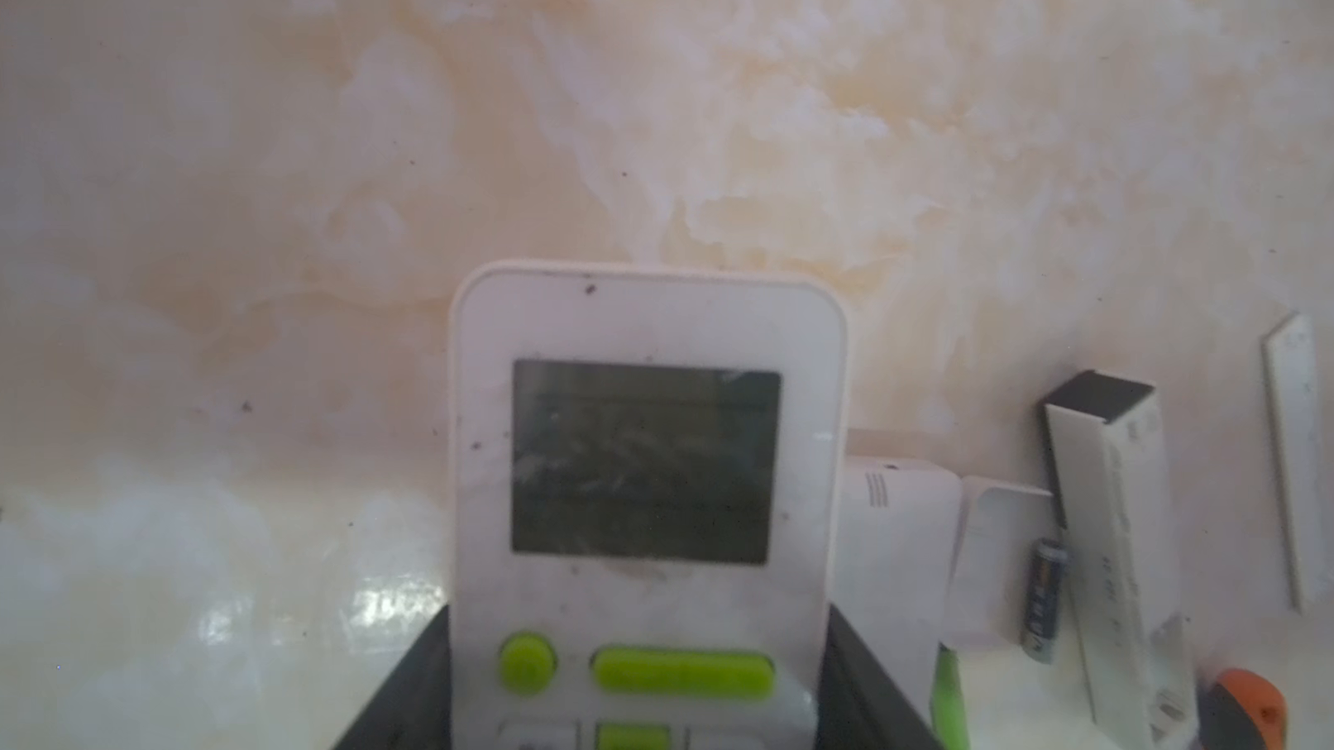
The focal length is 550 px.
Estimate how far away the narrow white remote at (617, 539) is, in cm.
7.8
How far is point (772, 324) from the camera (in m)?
0.073
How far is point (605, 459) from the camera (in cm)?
7.5
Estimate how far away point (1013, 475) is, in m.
0.204
